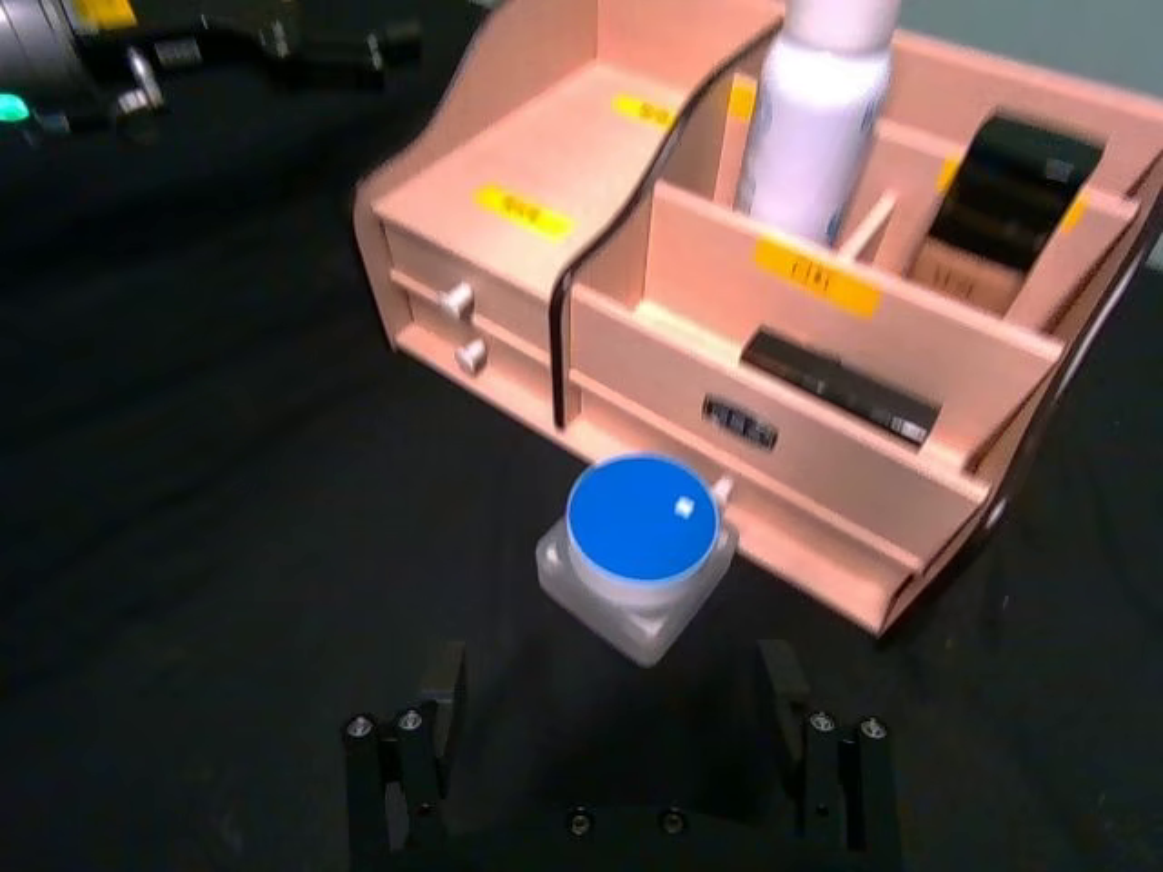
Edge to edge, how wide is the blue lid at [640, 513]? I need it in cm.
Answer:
Maybe 5.3 cm.
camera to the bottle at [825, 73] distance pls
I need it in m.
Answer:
0.231 m, roughly.
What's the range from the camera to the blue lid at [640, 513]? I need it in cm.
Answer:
Estimated at 25.4 cm.
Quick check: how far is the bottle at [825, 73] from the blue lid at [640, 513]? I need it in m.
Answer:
Roughly 0.158 m.
